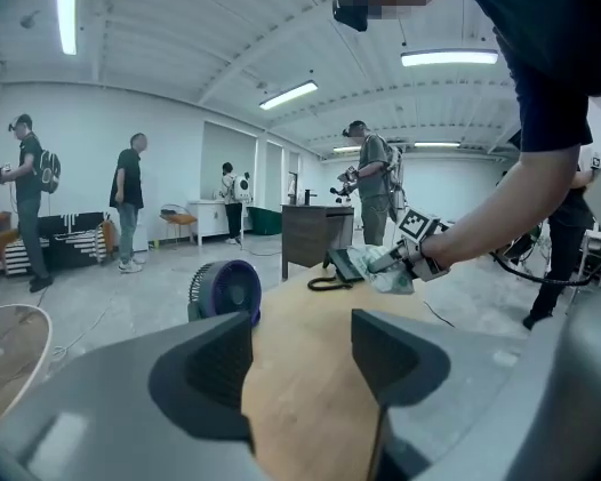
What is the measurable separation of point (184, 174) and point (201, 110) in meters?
1.390

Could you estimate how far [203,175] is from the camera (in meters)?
3.052

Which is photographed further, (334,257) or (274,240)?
(274,240)

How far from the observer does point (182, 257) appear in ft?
6.913

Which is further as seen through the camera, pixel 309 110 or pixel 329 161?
pixel 329 161

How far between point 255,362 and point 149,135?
141.15 inches

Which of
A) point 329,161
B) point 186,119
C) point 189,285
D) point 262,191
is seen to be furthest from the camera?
point 329,161

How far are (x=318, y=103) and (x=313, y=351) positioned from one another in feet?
12.926

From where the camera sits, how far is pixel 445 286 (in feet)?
5.073

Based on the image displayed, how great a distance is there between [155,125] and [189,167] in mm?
981

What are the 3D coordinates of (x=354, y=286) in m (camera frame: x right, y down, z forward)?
(0.213, 0.182, 0.656)

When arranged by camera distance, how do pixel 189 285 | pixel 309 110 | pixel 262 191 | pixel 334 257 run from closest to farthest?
pixel 334 257 < pixel 189 285 < pixel 309 110 < pixel 262 191

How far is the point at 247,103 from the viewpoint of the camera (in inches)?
111.53

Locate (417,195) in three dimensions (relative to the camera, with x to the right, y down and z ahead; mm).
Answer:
(3603, -1324, 4590)

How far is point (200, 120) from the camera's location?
267.7cm

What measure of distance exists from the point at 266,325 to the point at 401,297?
0.468 m

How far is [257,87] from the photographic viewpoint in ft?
6.422

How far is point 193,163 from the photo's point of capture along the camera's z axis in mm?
2811

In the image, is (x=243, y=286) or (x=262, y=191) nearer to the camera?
(x=243, y=286)

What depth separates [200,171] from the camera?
9.789ft

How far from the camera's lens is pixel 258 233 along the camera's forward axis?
4041mm

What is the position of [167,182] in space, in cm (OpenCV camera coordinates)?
(-234.9, -99.2, 248.5)

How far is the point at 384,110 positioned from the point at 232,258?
4.051 m
